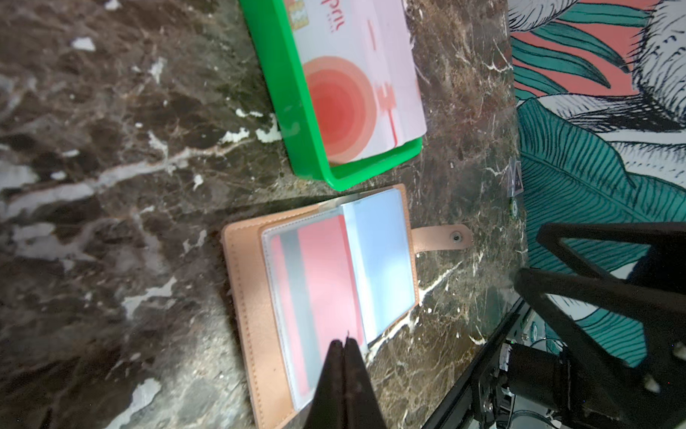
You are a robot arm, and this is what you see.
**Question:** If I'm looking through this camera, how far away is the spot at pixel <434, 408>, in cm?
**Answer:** 25.1 centimeters

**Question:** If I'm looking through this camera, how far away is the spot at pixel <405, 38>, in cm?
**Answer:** 15.6 centimeters

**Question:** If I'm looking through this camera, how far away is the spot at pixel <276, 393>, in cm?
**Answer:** 13.3 centimeters

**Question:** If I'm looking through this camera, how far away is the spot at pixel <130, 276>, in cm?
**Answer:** 10.0 centimeters

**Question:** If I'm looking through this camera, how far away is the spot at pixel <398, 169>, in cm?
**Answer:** 22.6 centimeters

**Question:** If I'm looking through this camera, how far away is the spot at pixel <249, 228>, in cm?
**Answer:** 12.3 centimeters

